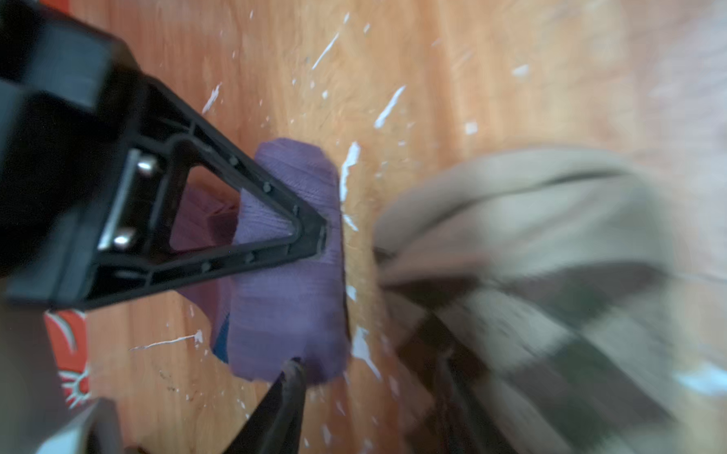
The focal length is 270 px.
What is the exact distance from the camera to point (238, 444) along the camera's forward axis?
0.063m

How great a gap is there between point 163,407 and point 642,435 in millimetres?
347

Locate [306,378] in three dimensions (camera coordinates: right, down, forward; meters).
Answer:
(-0.021, 0.052, 0.104)

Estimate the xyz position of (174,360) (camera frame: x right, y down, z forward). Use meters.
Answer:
(-0.171, 0.112, 0.253)

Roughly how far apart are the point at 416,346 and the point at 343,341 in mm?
34

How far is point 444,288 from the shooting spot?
0.320ft

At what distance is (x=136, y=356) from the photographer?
1.017 feet

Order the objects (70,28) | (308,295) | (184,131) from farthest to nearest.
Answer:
1. (308,295)
2. (184,131)
3. (70,28)

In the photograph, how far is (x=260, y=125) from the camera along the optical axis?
16.9cm

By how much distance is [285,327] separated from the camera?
0.365ft

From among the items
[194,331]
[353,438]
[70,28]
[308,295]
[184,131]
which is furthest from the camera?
[194,331]

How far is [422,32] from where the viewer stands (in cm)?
10.7

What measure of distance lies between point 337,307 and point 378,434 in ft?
0.191

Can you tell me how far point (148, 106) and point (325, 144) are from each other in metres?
0.074

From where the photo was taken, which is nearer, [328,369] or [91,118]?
[91,118]

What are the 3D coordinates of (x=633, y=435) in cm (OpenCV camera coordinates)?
(7.0, 5.0, 7.3)

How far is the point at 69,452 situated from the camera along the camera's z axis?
86 millimetres

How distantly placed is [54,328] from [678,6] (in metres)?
0.689

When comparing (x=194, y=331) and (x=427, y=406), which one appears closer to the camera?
(x=427, y=406)

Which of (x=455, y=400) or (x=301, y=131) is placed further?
(x=301, y=131)

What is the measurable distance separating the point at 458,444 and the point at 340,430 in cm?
9.3

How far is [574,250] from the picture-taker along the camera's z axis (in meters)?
0.077

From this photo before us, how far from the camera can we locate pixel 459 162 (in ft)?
0.335
